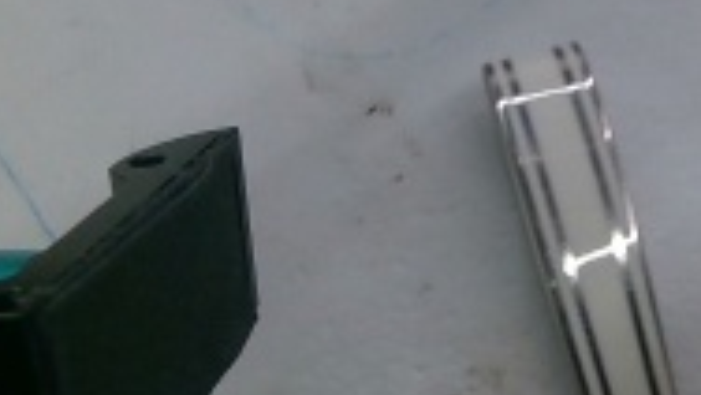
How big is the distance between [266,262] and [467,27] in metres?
0.060

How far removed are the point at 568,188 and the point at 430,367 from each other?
1.59 inches

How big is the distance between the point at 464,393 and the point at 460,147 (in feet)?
0.147

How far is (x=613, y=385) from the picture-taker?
134mm

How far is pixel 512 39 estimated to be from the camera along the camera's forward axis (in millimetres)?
158

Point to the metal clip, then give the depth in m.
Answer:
[587,273], 0.141 m

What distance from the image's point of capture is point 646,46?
0.499 feet

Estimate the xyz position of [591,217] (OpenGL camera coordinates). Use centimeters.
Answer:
(4.4, -0.4, -14.4)

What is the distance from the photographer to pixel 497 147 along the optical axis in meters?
0.152

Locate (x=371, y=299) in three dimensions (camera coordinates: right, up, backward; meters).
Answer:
(0.004, -0.018, -0.149)

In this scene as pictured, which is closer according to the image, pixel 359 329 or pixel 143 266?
pixel 143 266

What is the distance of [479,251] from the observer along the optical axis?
0.485 ft

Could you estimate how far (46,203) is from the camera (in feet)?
0.550

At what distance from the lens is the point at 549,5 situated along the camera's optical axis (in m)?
0.159

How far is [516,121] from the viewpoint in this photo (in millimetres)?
152

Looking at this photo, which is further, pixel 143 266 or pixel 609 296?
pixel 609 296
